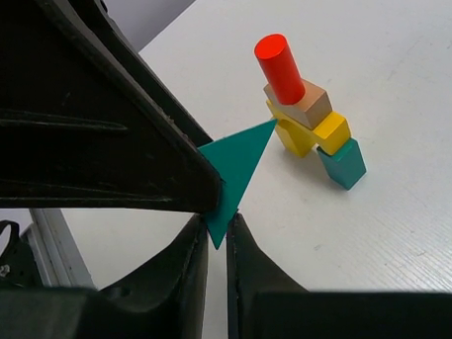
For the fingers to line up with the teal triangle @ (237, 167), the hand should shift 0.7cm to the right.
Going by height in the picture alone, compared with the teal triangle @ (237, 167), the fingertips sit lower.
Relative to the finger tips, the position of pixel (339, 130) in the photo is higher.
